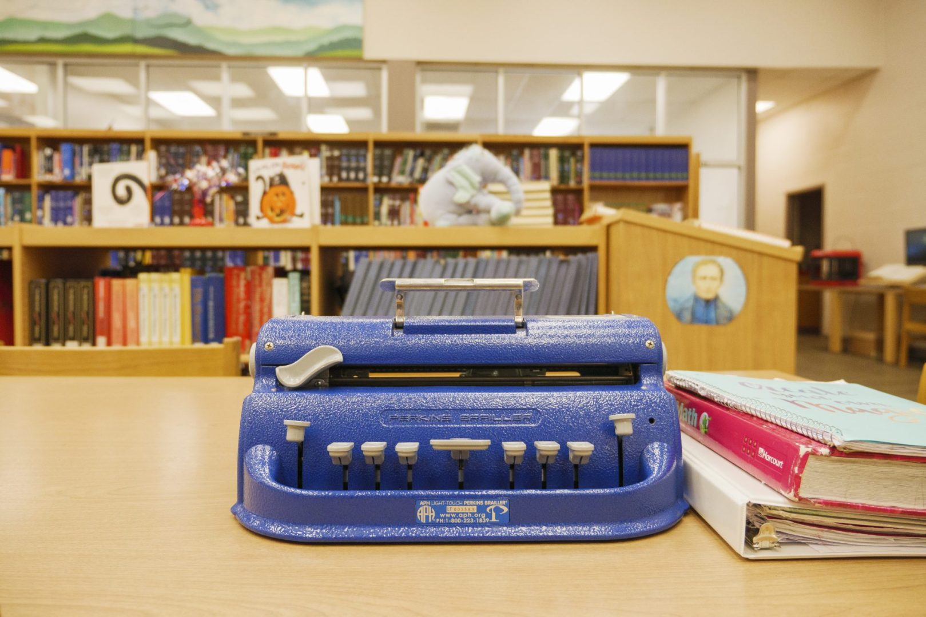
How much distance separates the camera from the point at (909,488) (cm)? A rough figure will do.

roughly 92 cm

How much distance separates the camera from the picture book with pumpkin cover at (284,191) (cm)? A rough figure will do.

roughly 242 cm

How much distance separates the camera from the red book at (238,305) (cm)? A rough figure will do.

roughly 236 cm

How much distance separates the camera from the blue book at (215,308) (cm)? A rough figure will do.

roughly 234 cm

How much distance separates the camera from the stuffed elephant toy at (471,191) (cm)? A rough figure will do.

roughly 259 cm

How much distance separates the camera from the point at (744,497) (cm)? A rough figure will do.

roughly 92 cm

